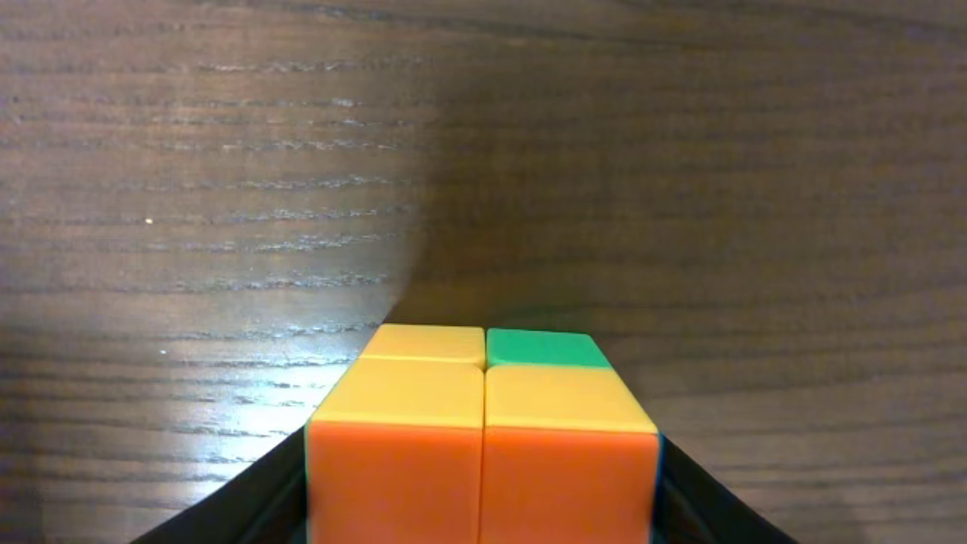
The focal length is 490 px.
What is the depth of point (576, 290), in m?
0.116
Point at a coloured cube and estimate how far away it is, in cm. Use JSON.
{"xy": [571, 446], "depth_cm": 6.8}
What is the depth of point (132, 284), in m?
0.115
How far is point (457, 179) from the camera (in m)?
0.112
